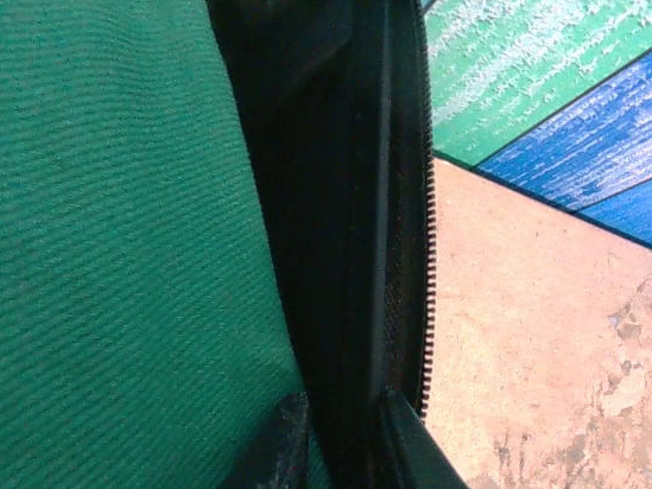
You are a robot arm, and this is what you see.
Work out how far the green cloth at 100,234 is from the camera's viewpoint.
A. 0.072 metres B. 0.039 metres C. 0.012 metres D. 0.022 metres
A
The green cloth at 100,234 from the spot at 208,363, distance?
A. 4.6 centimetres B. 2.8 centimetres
B
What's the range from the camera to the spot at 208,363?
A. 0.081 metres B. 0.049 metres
A
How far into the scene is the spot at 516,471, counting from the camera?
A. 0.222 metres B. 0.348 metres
A
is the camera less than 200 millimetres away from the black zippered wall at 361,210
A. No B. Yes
B
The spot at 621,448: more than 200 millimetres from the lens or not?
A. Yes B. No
A
